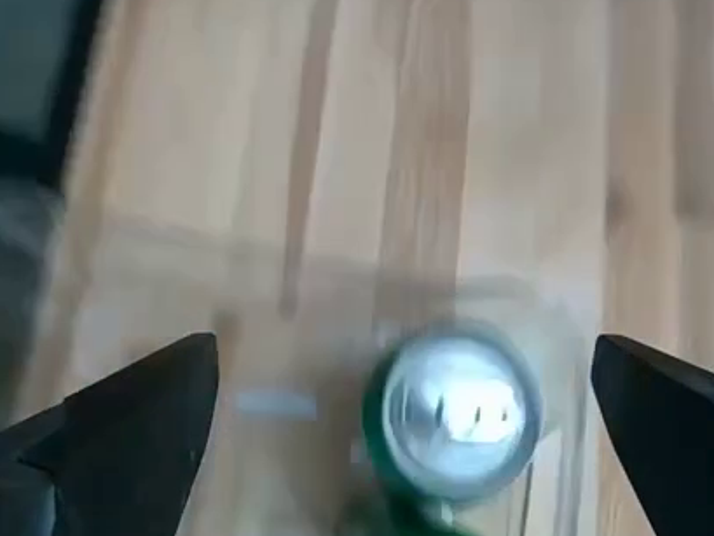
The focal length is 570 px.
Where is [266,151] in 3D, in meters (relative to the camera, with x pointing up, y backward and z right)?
(0.069, -0.331, -0.053)

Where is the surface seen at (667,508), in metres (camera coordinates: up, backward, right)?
(-0.036, -0.085, 0.047)

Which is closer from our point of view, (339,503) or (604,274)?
(339,503)

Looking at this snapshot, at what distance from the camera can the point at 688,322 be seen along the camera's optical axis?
1.075 feet

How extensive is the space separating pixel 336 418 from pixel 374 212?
0.385 ft

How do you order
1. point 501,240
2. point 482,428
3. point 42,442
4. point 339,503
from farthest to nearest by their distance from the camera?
point 501,240, point 339,503, point 482,428, point 42,442

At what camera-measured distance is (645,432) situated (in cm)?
9.0

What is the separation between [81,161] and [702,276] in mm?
369

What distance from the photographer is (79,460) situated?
0.202 feet

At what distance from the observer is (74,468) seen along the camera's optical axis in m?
0.060

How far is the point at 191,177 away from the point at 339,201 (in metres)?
0.087

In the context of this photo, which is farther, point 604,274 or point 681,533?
point 604,274

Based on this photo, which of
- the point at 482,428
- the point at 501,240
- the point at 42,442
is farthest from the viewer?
the point at 501,240

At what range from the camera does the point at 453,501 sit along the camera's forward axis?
0.601 ft

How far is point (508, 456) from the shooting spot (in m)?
0.184

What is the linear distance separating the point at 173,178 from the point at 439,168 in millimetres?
155

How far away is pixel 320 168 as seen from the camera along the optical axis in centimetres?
33.1

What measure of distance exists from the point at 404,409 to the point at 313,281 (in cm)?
14.5

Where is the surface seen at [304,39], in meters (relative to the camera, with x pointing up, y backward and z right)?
(0.141, -0.347, -0.032)

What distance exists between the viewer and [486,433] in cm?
18.4

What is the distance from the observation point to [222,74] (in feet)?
1.112

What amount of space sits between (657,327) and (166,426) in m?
0.316

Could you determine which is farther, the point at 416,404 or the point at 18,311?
the point at 18,311
